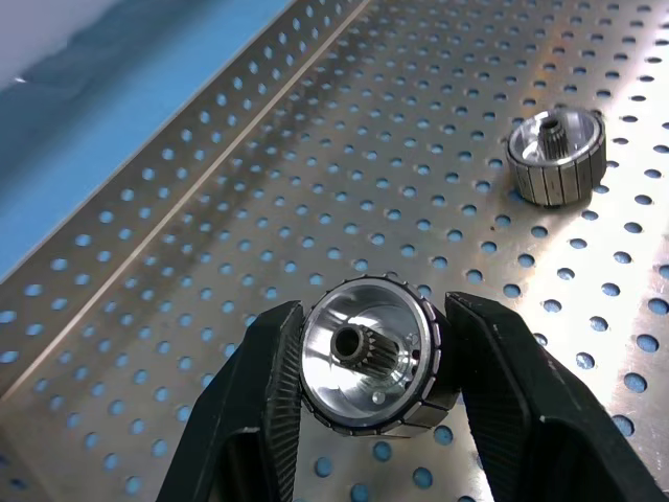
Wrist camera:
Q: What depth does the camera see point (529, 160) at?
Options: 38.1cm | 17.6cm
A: 17.6cm
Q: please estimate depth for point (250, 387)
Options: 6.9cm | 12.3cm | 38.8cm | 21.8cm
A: 6.9cm
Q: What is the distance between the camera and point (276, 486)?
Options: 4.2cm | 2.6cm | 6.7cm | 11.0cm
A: 6.7cm
